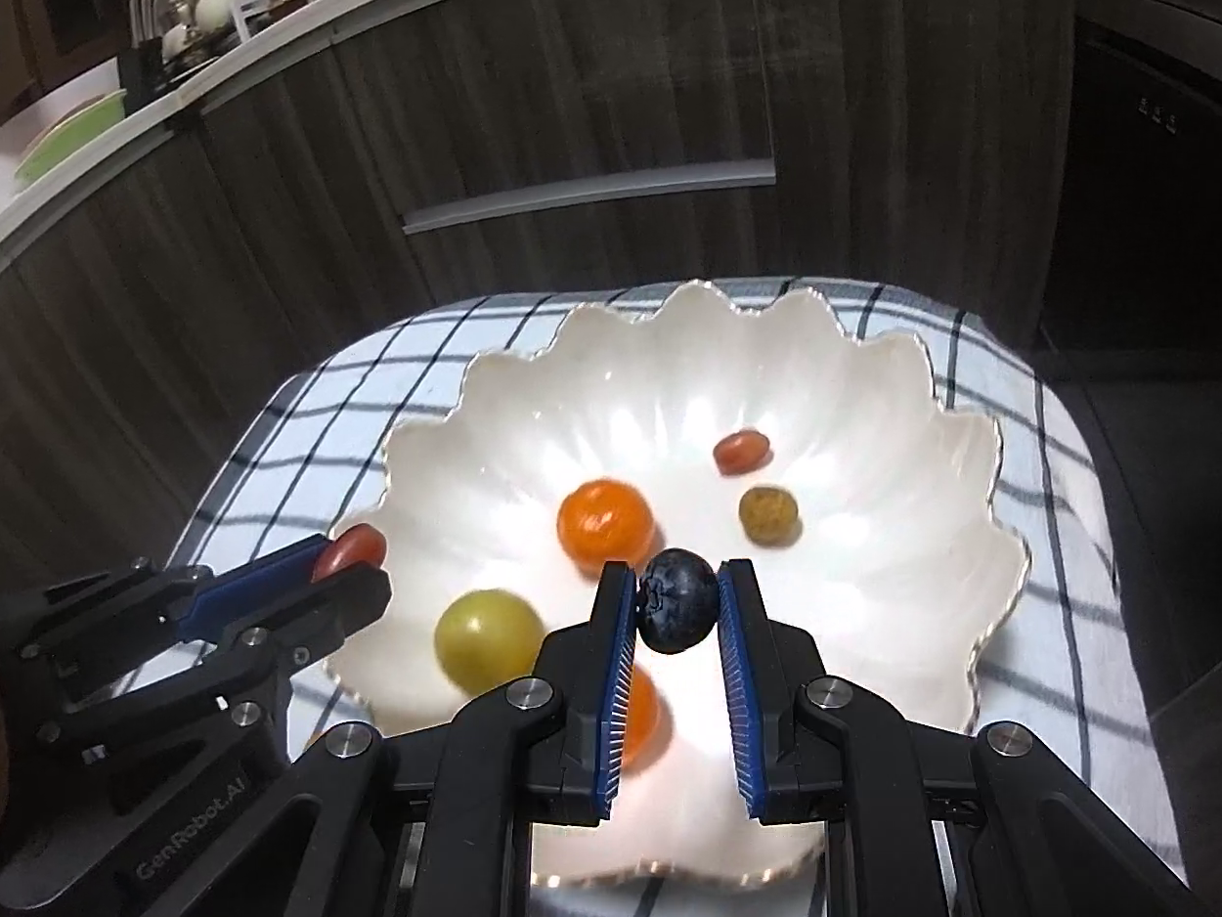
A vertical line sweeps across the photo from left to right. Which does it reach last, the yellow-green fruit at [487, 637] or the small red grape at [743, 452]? The small red grape.
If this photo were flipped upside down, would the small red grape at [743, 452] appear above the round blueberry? No.
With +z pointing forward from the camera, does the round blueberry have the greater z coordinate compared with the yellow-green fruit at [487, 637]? No.
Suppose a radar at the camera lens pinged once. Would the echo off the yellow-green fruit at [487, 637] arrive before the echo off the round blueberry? No.
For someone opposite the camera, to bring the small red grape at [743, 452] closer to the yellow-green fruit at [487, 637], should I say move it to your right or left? Right.
